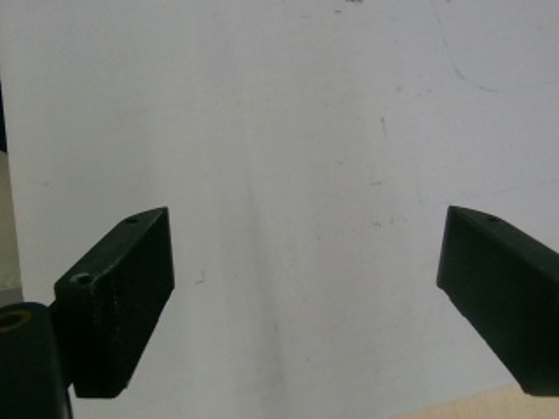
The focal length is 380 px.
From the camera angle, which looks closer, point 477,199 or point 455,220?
point 455,220

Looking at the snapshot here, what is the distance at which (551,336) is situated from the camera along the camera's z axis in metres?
0.07

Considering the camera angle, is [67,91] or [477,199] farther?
[477,199]

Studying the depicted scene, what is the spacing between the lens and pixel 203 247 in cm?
23.1

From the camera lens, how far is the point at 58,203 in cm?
22.4

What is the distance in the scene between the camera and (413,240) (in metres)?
0.25

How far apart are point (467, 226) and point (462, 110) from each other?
210mm

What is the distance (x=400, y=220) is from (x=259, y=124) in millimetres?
112

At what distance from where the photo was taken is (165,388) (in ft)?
0.71

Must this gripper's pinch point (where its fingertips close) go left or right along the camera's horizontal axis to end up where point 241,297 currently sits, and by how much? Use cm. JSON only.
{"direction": "left", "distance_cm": 2.9}

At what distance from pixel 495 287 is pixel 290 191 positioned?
0.17 metres

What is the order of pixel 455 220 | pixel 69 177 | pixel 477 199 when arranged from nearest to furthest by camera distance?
1. pixel 455 220
2. pixel 69 177
3. pixel 477 199

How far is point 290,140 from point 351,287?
102 mm

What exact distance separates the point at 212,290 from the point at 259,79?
140mm

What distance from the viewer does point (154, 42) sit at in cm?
24.7

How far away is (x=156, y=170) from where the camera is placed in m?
0.23

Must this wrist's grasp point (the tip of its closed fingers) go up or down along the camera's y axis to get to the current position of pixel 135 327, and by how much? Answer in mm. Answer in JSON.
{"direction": "down", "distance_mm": 18}

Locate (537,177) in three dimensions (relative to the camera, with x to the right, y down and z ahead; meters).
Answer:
(0.182, -0.023, 0.270)

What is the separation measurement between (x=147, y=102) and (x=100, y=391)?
0.20 meters

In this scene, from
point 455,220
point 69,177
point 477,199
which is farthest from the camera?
point 477,199

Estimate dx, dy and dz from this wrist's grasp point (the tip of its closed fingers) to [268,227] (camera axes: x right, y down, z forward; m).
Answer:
(-0.014, 0.005, 0.126)

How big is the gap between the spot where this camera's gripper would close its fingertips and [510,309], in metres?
0.06

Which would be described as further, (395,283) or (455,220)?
(395,283)

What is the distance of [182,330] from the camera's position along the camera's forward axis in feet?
0.73

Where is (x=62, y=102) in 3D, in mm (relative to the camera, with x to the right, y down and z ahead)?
(-136, -67, 233)

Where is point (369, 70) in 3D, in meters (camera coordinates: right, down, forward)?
(0.062, -0.097, 0.265)

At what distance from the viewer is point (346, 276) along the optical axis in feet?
0.79
